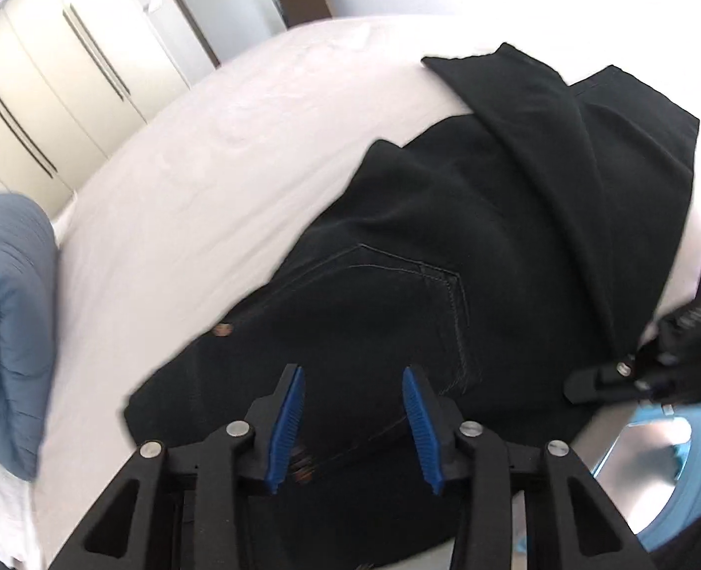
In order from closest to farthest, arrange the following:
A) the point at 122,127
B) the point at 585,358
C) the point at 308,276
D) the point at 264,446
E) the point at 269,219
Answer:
the point at 264,446, the point at 585,358, the point at 308,276, the point at 269,219, the point at 122,127

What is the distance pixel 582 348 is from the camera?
0.156 meters

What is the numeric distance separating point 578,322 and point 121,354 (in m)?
0.477

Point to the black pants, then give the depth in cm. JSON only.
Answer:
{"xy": [451, 255], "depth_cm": 20.7}

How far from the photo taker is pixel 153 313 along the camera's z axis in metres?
0.317

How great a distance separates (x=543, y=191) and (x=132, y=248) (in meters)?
0.572

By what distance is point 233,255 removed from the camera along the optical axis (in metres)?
0.308

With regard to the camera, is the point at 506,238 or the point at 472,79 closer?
the point at 506,238

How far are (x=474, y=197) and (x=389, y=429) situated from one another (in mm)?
185

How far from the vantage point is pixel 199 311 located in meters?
0.287

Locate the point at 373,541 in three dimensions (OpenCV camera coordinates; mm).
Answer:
(14, 154, 135)

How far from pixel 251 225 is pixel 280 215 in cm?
3.7

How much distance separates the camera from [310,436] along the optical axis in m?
0.177

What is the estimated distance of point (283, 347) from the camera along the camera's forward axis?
21.0 centimetres

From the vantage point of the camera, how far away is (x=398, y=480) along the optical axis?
153 mm

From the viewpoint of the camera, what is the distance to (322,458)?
0.556 ft

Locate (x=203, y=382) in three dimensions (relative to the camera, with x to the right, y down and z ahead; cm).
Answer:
(-11.6, 7.6, 21.2)

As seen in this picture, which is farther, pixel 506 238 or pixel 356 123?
pixel 356 123
